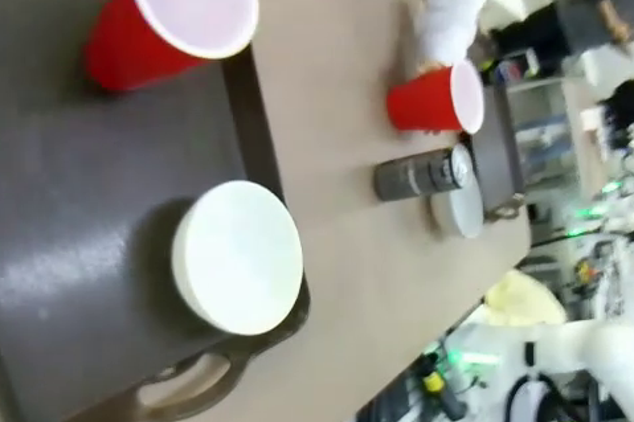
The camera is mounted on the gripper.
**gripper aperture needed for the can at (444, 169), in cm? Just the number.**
4.9

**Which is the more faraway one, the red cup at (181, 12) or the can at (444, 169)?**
can

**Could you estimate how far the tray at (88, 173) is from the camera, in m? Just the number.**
0.284

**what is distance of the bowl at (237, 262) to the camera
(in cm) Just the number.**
34.7

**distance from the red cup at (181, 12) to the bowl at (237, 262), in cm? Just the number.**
18.4

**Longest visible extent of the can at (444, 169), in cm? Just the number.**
12.1

